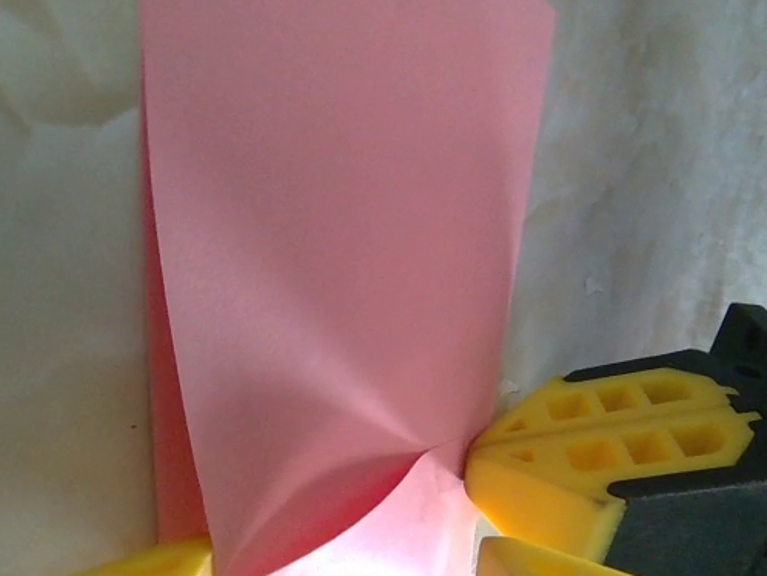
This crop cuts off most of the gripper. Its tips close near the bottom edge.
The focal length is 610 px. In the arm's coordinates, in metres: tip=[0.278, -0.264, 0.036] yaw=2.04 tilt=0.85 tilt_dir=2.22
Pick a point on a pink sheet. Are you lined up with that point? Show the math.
Pink sheet: pixel (345, 116)
Spot straight below the gripper: (262, 510)
Offset right in the picture ~ 0.020 m
Offset up in the picture ~ 0.066 m
Picture right, in the arm's axes = (cos(yaw), sin(yaw)) = (cos(2.04), sin(2.04)) = (-0.452, 0.892)
Picture up, in the arm's axes = (-sin(yaw), cos(yaw)) = (-0.892, -0.452)
Move = offset right * picture right + offset up * picture up = 0.020 * (-0.452, 0.892) + 0.066 * (-0.892, -0.452) = (-0.068, -0.012) m
Target = tip + move = (0.278, -0.264) + (-0.068, -0.012) = (0.210, -0.276) m
Length of the move = sqrt((-0.068)**2 + (-0.012)**2) = 0.069 m
Lined up (within 0.02 m)? 0.069 >= 0.02, so no
